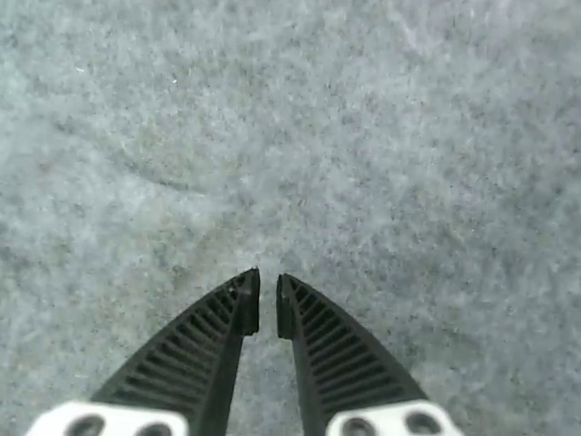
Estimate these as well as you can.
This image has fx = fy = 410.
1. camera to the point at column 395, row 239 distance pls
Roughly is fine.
about 0.17 m
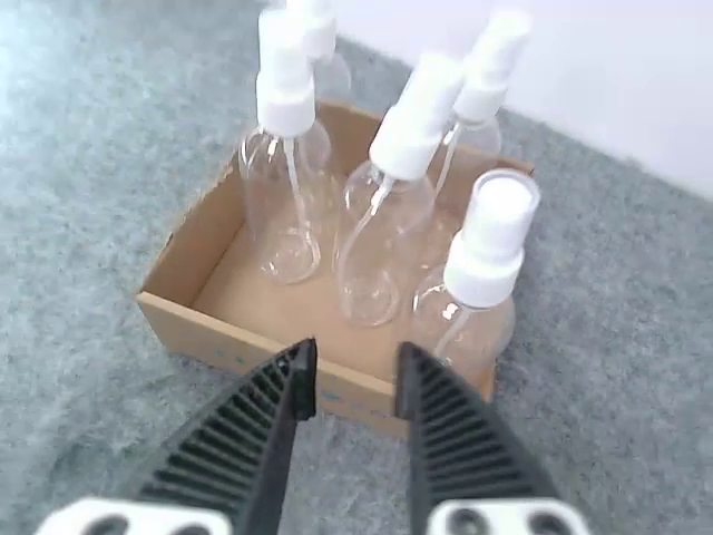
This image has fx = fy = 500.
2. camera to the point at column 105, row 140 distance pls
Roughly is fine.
about 0.33 m
